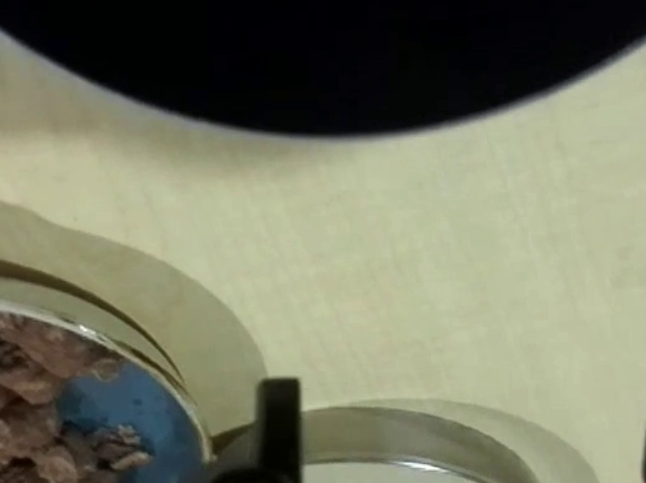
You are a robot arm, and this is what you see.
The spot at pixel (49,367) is 2.8 centimeters above the table.
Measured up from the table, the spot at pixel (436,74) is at 8.0 centimeters.
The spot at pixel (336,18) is 5.2 centimeters above the table.
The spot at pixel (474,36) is 7.0 centimeters above the table.
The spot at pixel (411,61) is 7.4 centimeters above the table.
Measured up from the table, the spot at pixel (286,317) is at 0.0 centimeters.
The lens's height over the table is 26.5 centimeters.
